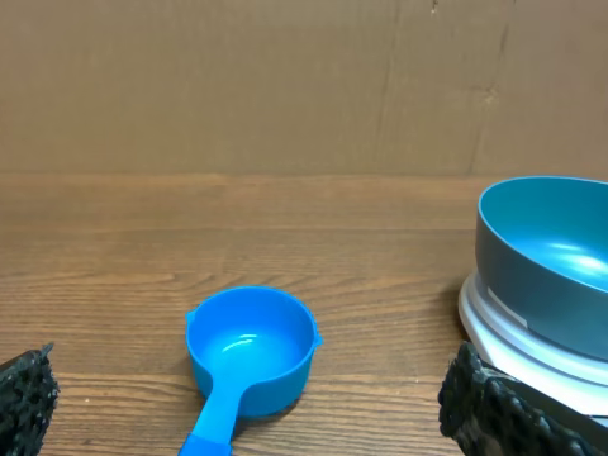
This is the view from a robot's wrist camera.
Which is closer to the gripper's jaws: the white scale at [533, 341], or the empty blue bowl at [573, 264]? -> The white scale.
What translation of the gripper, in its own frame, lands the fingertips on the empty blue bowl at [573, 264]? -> Right 10.5 inches, then down 4.1 inches, then forward 8.9 inches.
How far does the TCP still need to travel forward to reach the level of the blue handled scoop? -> 6.5 inches.
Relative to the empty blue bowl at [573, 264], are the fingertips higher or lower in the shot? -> Lower.
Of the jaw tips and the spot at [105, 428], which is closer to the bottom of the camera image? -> The spot at [105, 428].
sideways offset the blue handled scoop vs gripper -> Left 0.3 inches.
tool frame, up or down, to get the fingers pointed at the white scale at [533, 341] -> Down.
